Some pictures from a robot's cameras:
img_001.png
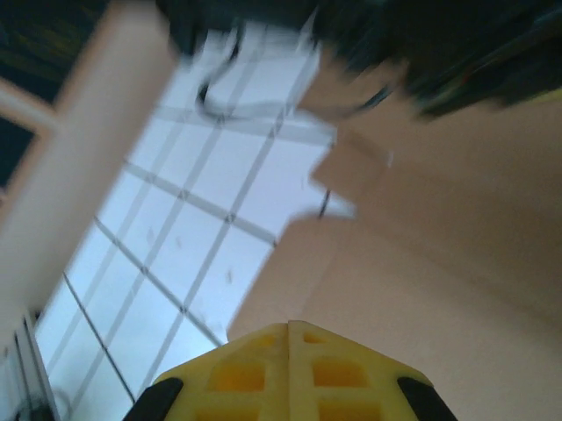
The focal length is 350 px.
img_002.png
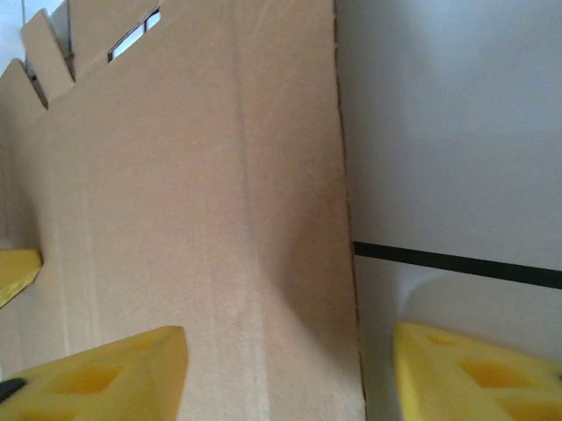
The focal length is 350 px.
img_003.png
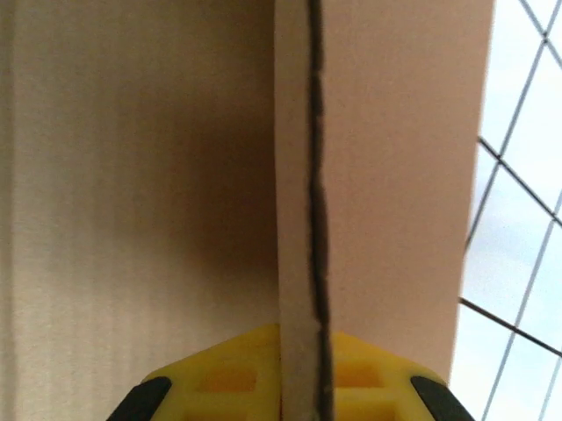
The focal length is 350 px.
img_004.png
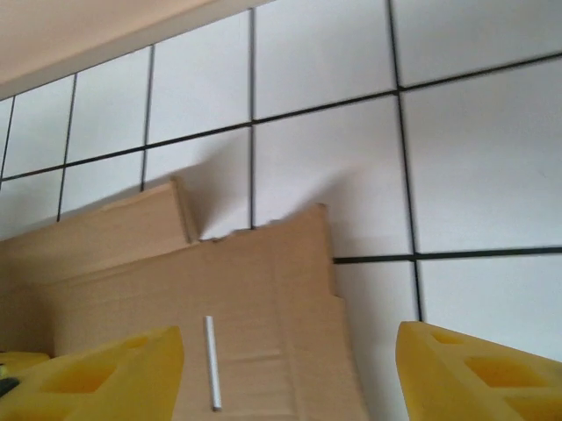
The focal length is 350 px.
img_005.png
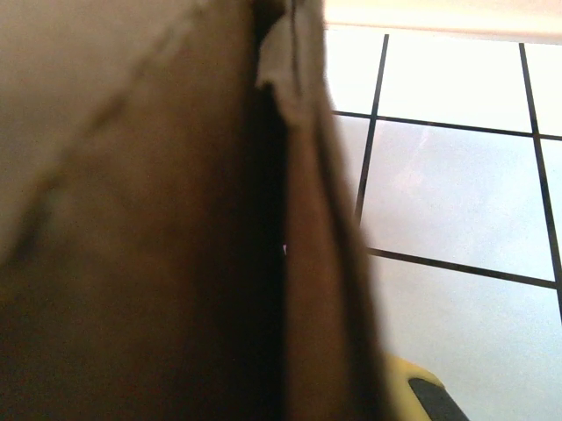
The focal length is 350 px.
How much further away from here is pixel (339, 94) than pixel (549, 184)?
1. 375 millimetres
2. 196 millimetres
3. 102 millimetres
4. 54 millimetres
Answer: 4. 54 millimetres
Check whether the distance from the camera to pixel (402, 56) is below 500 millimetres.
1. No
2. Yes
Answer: 2. Yes
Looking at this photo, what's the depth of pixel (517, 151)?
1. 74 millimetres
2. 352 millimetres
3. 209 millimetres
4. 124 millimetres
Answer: 3. 209 millimetres
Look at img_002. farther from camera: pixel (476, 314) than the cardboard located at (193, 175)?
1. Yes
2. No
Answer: 2. No
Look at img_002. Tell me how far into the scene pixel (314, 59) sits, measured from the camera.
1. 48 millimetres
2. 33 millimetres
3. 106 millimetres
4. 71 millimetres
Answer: 3. 106 millimetres
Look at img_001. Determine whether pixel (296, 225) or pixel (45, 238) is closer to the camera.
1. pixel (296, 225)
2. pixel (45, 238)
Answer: 1. pixel (296, 225)
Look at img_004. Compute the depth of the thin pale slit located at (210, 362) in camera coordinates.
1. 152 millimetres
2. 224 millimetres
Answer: 2. 224 millimetres
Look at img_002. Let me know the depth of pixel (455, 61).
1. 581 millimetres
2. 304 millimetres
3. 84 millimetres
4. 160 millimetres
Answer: 3. 84 millimetres
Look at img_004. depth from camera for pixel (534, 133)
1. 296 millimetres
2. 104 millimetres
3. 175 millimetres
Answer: 3. 175 millimetres
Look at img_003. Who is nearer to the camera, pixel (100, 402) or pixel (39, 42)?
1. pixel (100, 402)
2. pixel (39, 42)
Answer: 2. pixel (39, 42)
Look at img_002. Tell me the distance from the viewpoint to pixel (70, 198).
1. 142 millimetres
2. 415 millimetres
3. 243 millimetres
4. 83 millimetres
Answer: 3. 243 millimetres
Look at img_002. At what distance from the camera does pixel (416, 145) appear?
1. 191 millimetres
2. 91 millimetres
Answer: 2. 91 millimetres
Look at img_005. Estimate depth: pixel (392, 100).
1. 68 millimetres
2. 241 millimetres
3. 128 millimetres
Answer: 2. 241 millimetres
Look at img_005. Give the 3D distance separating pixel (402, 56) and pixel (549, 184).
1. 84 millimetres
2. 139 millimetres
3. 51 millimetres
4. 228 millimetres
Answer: 2. 139 millimetres
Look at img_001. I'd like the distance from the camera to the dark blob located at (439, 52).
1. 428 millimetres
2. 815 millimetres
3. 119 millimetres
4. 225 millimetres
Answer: 3. 119 millimetres
